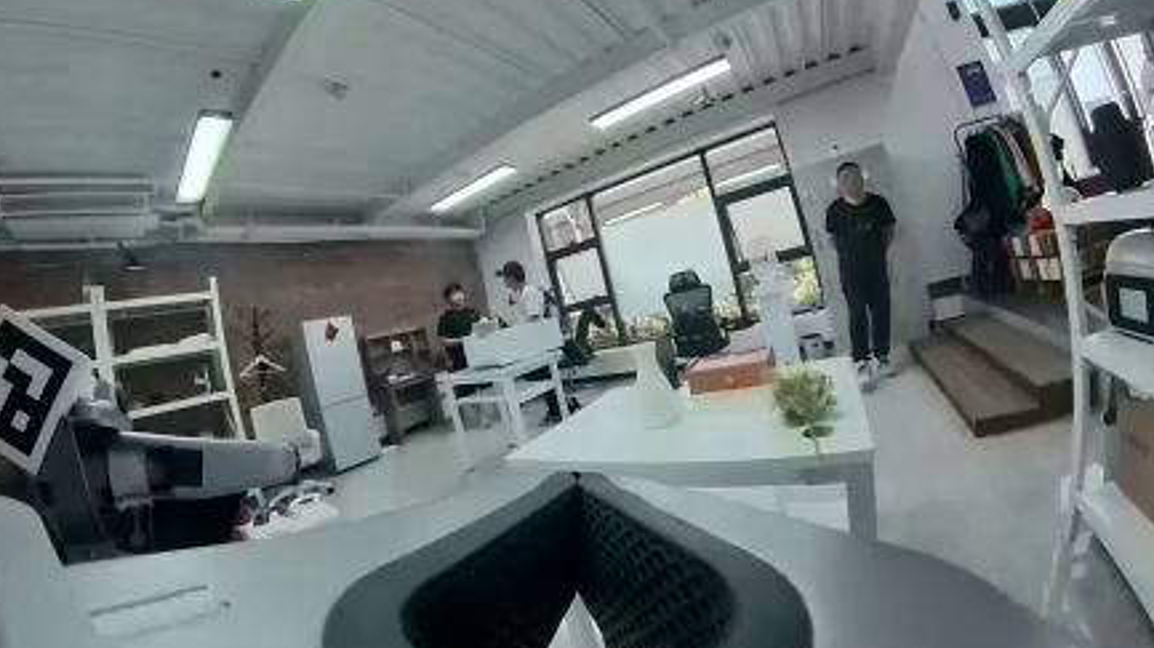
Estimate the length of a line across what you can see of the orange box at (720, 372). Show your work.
Real span ≈ 22.7 cm
Endpoints: (690, 376), (772, 366)
Span in pixels = √((772 − 690)² + (376 − 366)²) = 83 px
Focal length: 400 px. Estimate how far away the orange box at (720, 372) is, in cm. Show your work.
Depth = focal length × real span / span in pixels = 400 × 22.7 / 83 = 109.4 cm
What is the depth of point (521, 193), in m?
5.428
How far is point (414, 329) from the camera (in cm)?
489.8
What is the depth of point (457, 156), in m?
3.657
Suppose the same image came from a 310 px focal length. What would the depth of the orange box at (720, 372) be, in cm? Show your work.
Depth = focal length × real span / span in pixels = 310 × 22.7 / 83 = 84.8 cm
